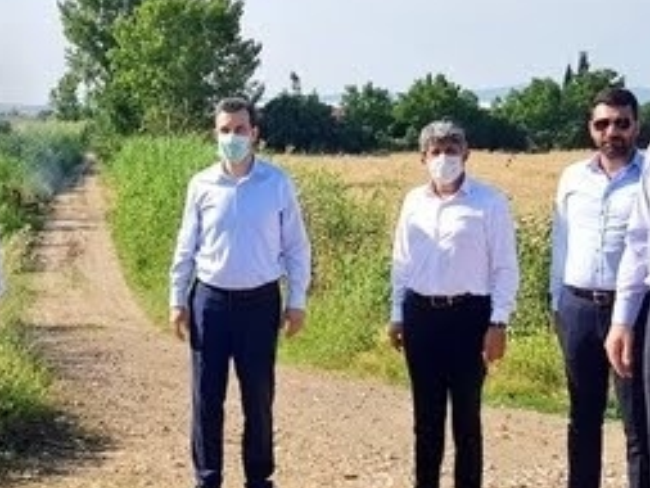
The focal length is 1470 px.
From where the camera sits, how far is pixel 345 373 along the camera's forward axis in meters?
12.4

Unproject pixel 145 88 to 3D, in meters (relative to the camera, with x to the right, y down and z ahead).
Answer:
(-5.98, -5.18, 48.85)

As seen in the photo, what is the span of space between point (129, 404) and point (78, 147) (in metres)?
46.4

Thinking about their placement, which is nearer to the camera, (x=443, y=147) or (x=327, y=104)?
(x=443, y=147)

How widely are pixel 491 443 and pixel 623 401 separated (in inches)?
112

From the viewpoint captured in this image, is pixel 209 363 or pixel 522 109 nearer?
pixel 209 363

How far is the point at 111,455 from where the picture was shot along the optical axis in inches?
339

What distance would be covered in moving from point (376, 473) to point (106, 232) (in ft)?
64.2

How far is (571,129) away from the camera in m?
69.0

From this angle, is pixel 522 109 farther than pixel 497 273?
Yes

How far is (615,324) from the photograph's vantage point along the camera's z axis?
18.7 feet

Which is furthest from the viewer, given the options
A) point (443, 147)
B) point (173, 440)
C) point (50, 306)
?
point (50, 306)

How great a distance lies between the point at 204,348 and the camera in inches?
282

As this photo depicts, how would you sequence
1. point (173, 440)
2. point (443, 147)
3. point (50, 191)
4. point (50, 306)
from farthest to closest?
point (50, 191) → point (50, 306) → point (173, 440) → point (443, 147)

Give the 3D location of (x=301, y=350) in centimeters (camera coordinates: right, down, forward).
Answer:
(-21, 95, 1315)

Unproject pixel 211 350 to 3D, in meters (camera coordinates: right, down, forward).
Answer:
(-0.55, 0.52, 7.15)

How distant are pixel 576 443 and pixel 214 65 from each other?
4344cm

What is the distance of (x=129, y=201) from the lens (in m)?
26.7

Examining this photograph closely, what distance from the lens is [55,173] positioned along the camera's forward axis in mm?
42447

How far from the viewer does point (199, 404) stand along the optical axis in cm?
725

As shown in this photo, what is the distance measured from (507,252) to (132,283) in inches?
511

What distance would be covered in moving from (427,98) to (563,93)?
634 centimetres

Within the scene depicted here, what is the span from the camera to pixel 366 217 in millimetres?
16220
